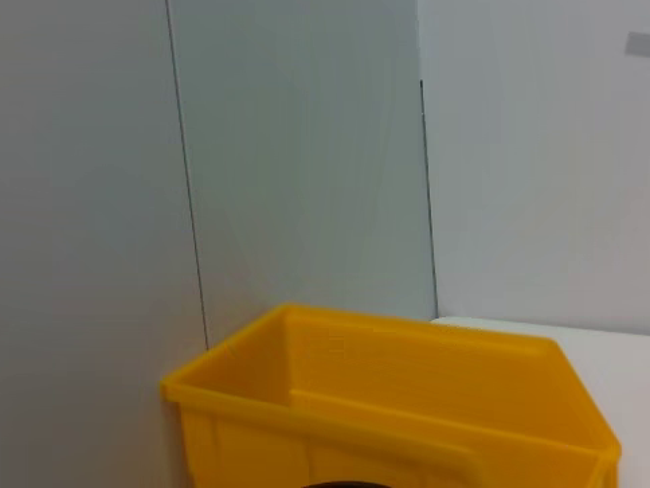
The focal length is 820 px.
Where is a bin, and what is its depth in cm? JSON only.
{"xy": [318, 394], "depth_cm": 56.3}
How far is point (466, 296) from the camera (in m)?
0.842
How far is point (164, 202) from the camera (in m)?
0.470
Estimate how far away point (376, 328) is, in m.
0.531
